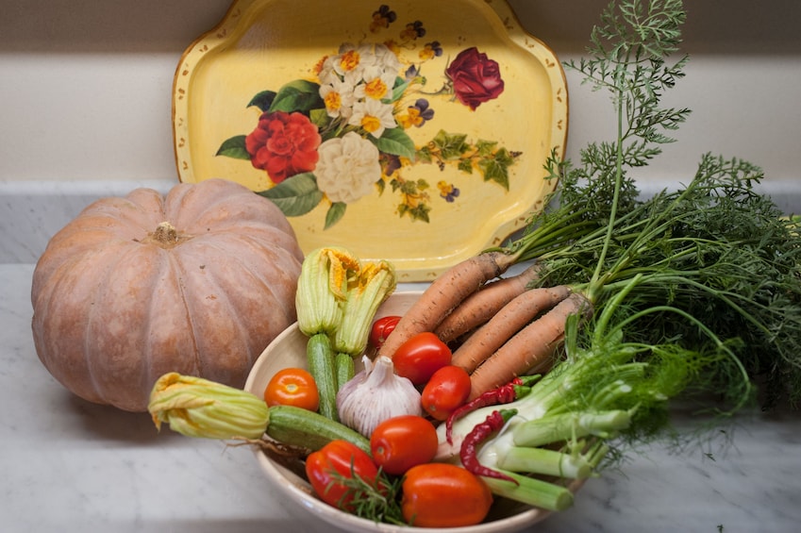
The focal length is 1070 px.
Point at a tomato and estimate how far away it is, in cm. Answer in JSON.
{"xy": [443, 496], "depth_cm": 72.4}
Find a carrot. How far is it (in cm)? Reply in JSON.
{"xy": [446, 296], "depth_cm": 91.2}
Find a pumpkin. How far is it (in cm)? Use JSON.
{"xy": [163, 291], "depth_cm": 87.1}
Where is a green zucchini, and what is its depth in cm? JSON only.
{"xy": [309, 428], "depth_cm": 78.6}
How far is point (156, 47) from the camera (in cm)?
107.3
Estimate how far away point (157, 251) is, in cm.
89.5
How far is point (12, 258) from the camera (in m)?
1.161
